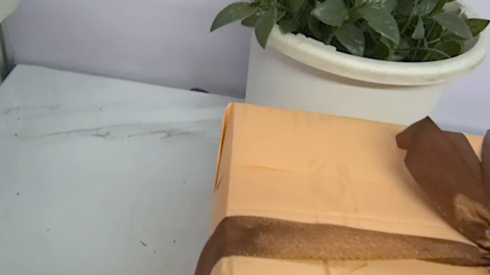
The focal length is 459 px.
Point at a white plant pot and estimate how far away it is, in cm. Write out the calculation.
Pixel: (351, 87)
Edges: (247, 75), (464, 75)
Size in the image = 464 - 247 = 217 px
Physical size ~ 13.1 cm
Depth = focal length * physical size / size in the image = 459 * 13.1 / 217 = 27.7 cm
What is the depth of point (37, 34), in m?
0.51
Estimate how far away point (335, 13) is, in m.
0.25
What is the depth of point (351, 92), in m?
0.28
